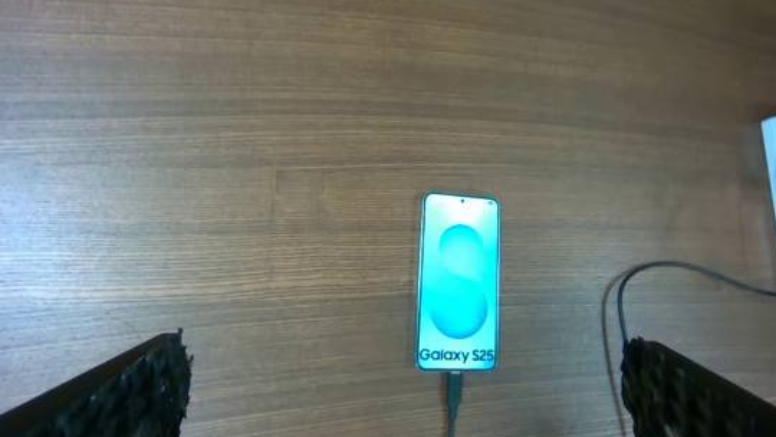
the phone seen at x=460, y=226 separation from fingertips (centimeters) ... 31.0
